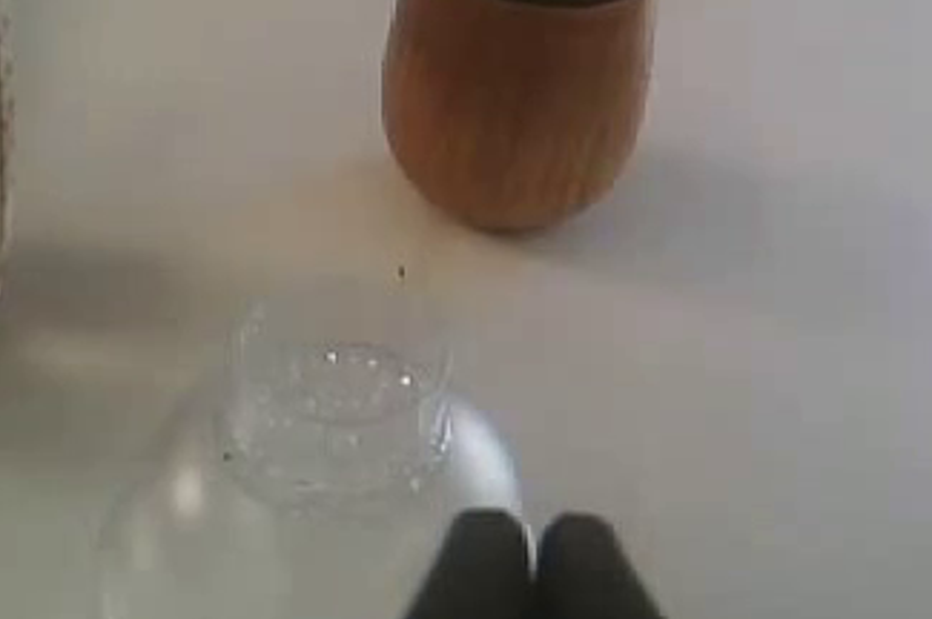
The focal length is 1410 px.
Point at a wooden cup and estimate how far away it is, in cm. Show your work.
Location: (526, 12)
Edges: (389, 48), (645, 82)
Size in pixels = sqrt((645 - 389)^2 + (82 - 48)^2) = 258 px
Physical size ≈ 7.2 cm
Distance from the camera = focal length * physical size / size in pixels = 1410 * 7.2 / 258 = 39.3 cm
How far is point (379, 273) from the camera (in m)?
0.397
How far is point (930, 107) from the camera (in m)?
0.517
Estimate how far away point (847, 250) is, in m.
0.438
